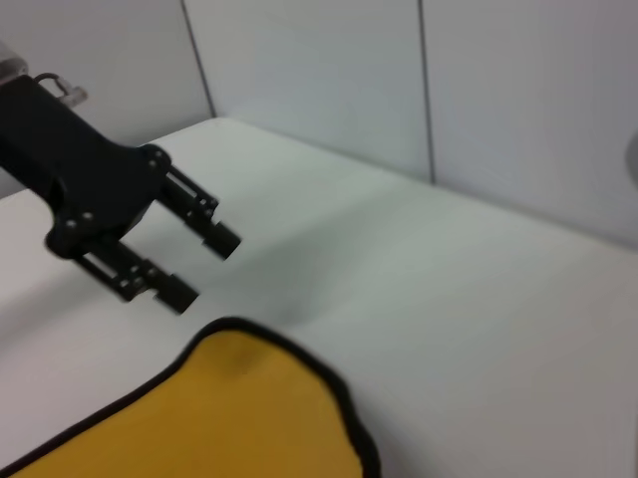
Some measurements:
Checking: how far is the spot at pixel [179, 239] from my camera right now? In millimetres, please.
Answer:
About 563 millimetres
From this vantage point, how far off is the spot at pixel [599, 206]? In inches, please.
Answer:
About 18.8 inches
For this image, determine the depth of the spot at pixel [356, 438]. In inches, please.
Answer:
About 13.6 inches
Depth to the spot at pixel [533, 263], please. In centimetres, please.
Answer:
About 46.7 centimetres
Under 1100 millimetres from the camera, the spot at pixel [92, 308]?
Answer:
Yes
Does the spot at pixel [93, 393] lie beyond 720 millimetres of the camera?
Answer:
No
